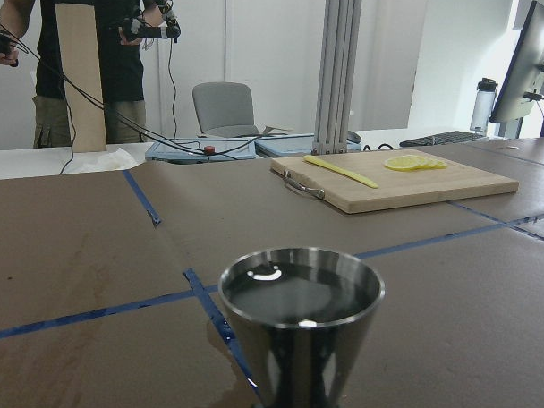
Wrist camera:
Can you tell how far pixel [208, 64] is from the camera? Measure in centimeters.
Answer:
Approximately 260.0 centimeters.
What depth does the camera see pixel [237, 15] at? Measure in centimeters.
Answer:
Approximately 258.1 centimeters.
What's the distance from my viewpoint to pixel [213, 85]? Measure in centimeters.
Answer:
Approximately 227.7 centimeters.
